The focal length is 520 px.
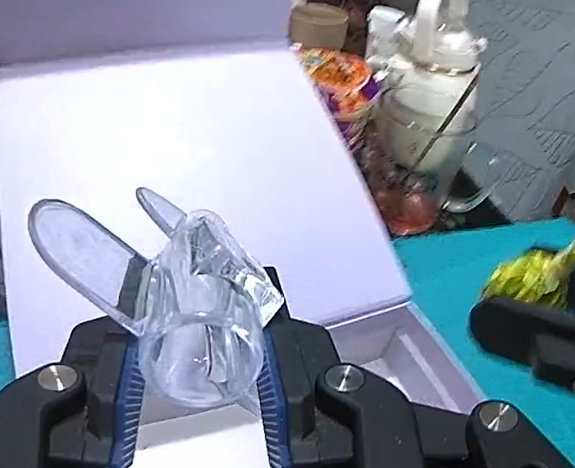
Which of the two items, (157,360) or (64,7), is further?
(64,7)

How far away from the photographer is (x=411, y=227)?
451mm

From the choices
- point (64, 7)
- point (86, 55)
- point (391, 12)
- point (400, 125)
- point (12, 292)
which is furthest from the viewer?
point (391, 12)

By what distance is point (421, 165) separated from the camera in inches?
16.05

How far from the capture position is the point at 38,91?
0.984 ft

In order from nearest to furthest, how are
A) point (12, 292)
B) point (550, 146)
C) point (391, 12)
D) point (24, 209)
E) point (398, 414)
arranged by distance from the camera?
point (398, 414) < point (12, 292) < point (24, 209) < point (391, 12) < point (550, 146)

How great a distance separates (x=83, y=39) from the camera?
31.4 centimetres

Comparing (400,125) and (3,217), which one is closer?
(3,217)

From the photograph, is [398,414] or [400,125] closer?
[398,414]

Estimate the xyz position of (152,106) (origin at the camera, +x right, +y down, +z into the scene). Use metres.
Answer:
(-0.087, -0.082, 0.318)

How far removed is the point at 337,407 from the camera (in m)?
0.082

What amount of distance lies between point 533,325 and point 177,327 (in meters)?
0.089

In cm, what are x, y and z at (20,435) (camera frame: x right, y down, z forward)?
(-3.7, 3.2, 6.5)

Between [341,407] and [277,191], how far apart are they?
23.6 centimetres

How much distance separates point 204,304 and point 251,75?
0.963 ft

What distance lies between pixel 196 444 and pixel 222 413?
2.5 cm

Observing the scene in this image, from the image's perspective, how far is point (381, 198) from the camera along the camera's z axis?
1.454ft

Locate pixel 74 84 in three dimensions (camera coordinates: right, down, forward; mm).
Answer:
(-141, -98, 310)

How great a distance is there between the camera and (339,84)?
435 mm

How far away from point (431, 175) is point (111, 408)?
1.217ft

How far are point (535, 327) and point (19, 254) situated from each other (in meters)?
0.242

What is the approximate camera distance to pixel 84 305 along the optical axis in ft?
0.812

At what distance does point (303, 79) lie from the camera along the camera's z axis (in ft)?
1.196
